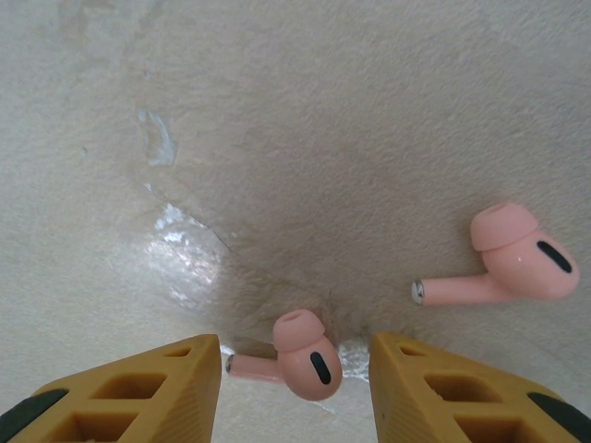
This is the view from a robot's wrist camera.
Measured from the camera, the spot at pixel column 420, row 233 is 3 in away.
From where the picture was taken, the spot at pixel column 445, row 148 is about 3 in away.
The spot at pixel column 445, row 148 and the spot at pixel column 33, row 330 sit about 5 in from each other.
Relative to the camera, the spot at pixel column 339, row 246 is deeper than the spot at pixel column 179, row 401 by 1 in.
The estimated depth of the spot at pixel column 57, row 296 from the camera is 4 in.
